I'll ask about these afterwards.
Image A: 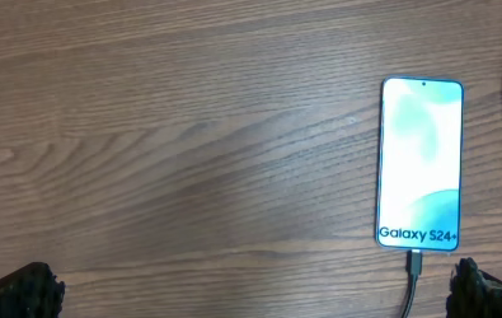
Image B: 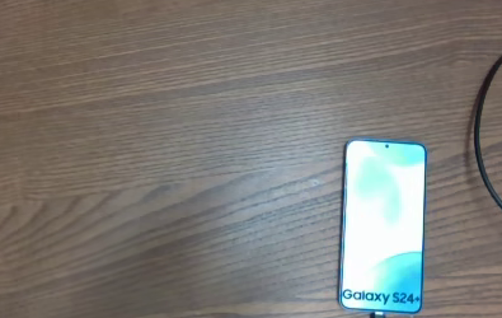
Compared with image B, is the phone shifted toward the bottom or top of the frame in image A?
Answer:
top
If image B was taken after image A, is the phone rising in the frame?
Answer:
no
